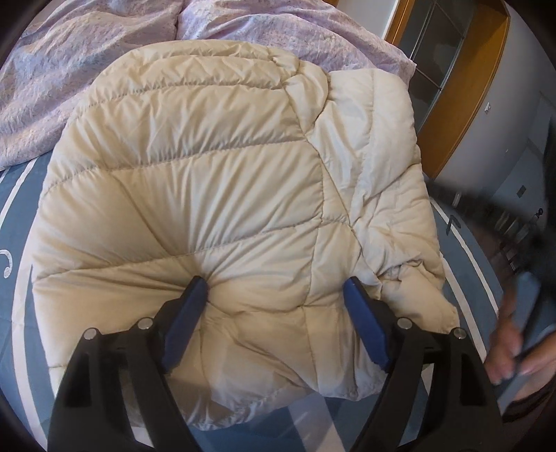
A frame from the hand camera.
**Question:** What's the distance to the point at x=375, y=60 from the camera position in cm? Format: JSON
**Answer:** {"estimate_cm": 33.1}

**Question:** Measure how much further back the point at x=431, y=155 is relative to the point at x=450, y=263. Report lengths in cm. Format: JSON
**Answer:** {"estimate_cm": 96.2}

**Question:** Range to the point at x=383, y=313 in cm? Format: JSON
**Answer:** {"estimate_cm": 8.0}

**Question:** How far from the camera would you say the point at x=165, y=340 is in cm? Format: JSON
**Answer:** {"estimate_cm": 6.3}

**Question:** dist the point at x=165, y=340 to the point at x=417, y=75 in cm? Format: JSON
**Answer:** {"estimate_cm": 155.4}

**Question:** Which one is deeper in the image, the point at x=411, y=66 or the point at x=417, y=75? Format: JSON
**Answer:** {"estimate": "point at x=417, y=75"}

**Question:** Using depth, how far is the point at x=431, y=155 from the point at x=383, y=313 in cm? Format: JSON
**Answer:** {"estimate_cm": 168.1}

